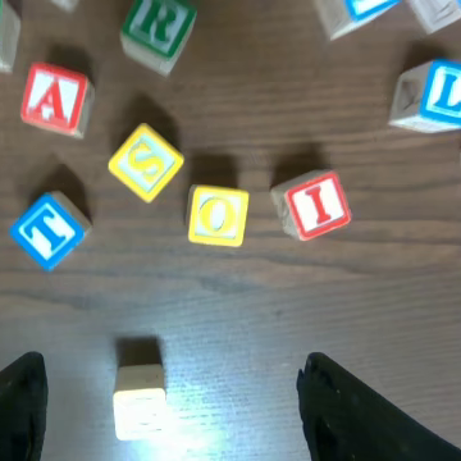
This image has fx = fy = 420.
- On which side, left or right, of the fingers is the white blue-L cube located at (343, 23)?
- right
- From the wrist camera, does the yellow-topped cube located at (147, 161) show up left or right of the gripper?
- left
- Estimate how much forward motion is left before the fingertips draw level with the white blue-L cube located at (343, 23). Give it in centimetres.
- ~18 cm
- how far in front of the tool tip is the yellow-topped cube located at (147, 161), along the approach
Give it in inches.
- ~6 in
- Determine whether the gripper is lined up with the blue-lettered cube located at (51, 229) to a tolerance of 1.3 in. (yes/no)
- no
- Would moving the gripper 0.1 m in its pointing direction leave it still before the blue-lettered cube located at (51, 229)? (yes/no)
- yes
